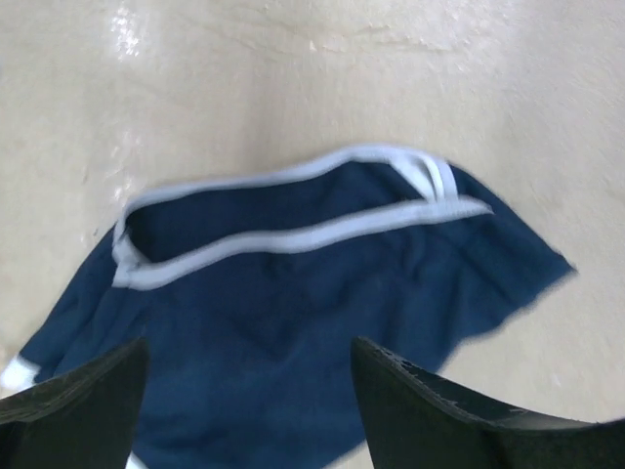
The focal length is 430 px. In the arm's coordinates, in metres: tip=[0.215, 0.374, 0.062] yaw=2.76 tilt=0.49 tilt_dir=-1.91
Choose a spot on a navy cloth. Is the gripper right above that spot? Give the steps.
Navy cloth: at (248, 324)
Where the gripper would land: (250, 293)
Error right in the image ≈ 0.000 m
Error up in the image ≈ -0.015 m
Image right, in the arm's axes = (cos(yaw), sin(yaw)) = (cos(2.76), sin(2.76)) = (-0.928, 0.372)
Image up, in the arm's axes = (-sin(yaw), cos(yaw)) = (-0.372, -0.928)
Move = error right × image right + error up × image up = 0.000 × (-0.928, 0.372) + (-0.015) × (-0.372, -0.928) = (0.006, 0.014) m
Target = tip + move = (0.215, 0.374) + (0.006, 0.014) = (0.221, 0.388) m
Distance to move = √(0.006² + 0.014²) = 0.015 m
Lined up (within 0.02 m)? 0.015 < 0.02, so yes
